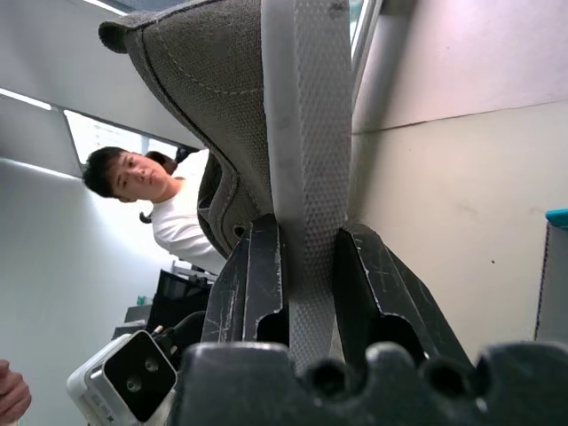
At what distance from the camera does pixel column 288, row 165 appear?
Options: 4.4 centimetres | 8.1 centimetres
Answer:
8.1 centimetres
Which one's further back, pixel column 327, row 159 or the person at pixel column 143, row 186?
Options: pixel column 327, row 159 | the person at pixel column 143, row 186
Answer:
the person at pixel column 143, row 186
Let me know the depth of pixel column 273, row 161.
Options: 2.2 centimetres | 16.3 centimetres | 8.3 centimetres | 4.2 centimetres
Answer:
8.3 centimetres
How far back from the lens is pixel column 280, row 69?
Options: 13.2 centimetres | 23.0 centimetres | 7.5 centimetres | 40.2 centimetres
Answer:
7.5 centimetres
I'm checking: pixel column 266, row 111 further than 3.8 centimetres from the camera?
Options: Yes | No
Answer:
Yes
How much larger is the depth of pixel column 209, row 27 than that of pixel column 419, row 325?
Options: 10.2 centimetres | 4.8 centimetres | 3.3 centimetres | 6.9 centimetres
Answer:
3.3 centimetres
